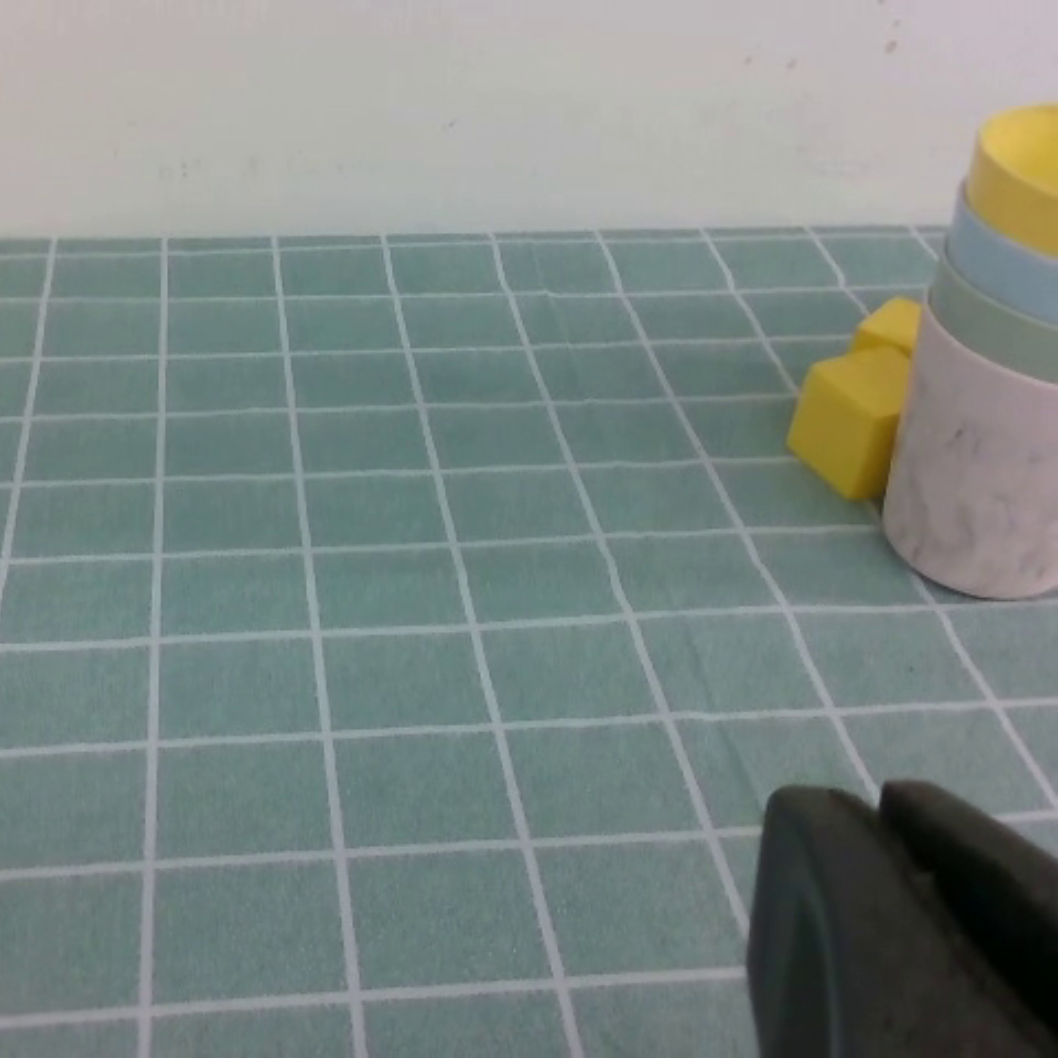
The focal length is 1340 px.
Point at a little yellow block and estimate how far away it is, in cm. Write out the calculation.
Position in the image: (849, 402)
Endpoints: (831, 486), (860, 350)
Size in pixels = sqrt((860 - 831)**2 + (486 - 350)**2) = 139 px
True size ~ 4.9 cm
Distance from the camera = focal length * true size / size in pixels = 1340 * 4.9 / 139 = 47.2 cm
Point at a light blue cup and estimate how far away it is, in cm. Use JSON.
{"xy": [1001, 270], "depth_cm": 37.0}
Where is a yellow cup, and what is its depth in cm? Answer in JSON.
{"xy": [1010, 188], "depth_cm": 36.1}
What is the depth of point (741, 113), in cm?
61.5
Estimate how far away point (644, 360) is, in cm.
55.0
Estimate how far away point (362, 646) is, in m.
0.408
